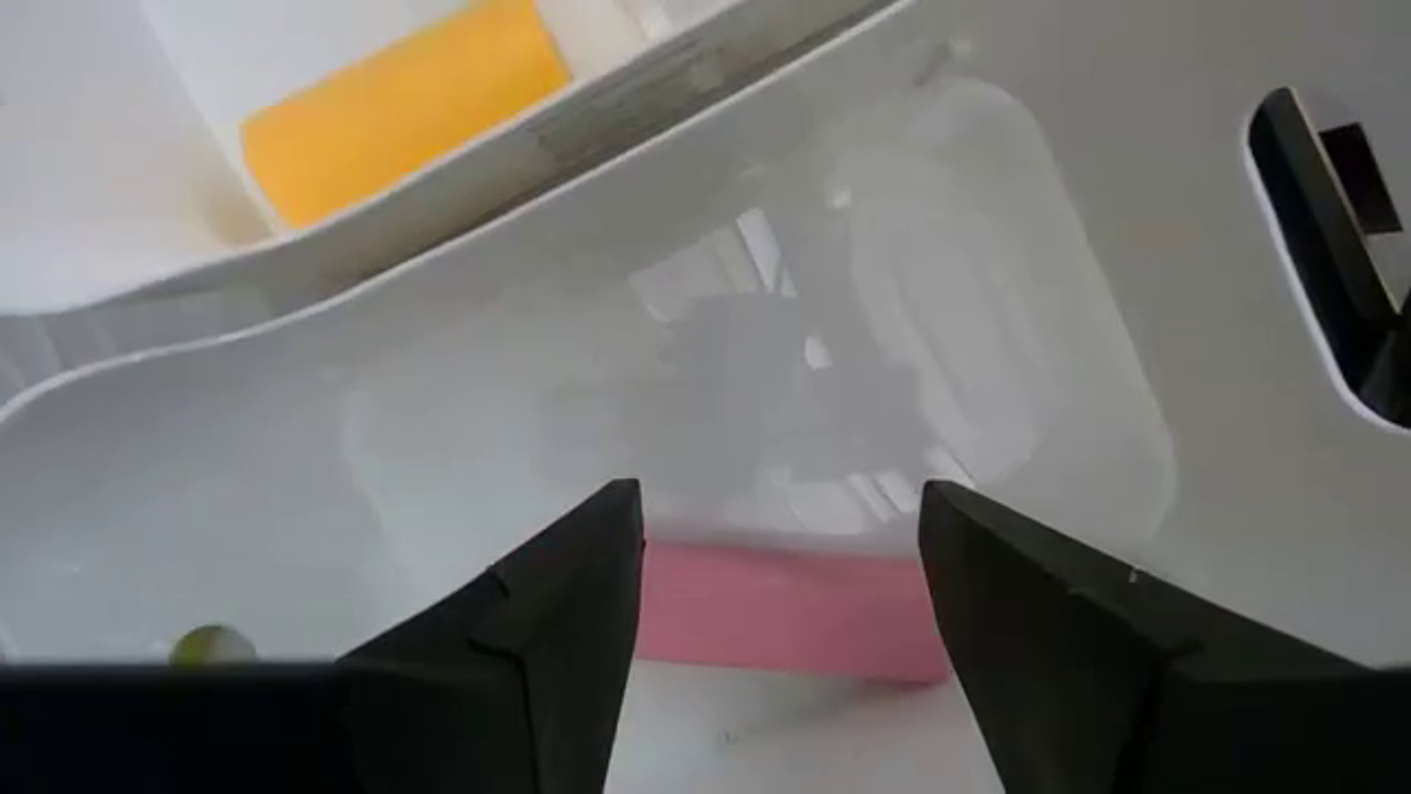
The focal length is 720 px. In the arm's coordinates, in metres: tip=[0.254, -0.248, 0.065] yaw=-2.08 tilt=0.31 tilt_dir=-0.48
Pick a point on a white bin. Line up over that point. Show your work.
White bin: pixel (728, 376)
Where the gripper would land: (751, 463)
Offset right in the image: about -0.006 m
Offset up in the image: about 0.021 m
Image right, in the arm's axes = (cos(yaw), sin(yaw)) = (cos(-2.08), sin(-2.08)) = (-0.487, -0.873)
Image up, in the arm's axes = (-sin(yaw), cos(yaw)) = (0.873, -0.487)
Move = offset right * image right + offset up * image up = -0.006 * (-0.487, -0.873) + 0.021 * (0.873, -0.487) = (0.021, -0.005) m
New position = tip + move = (0.254, -0.248) + (0.021, -0.005) = (0.275, -0.253) m
Length of the move = sqrt(0.021^2 + (-0.005)^2) = 0.022 m
Lined up already (within 0.02 m)? 0.022 >= 0.02, so no
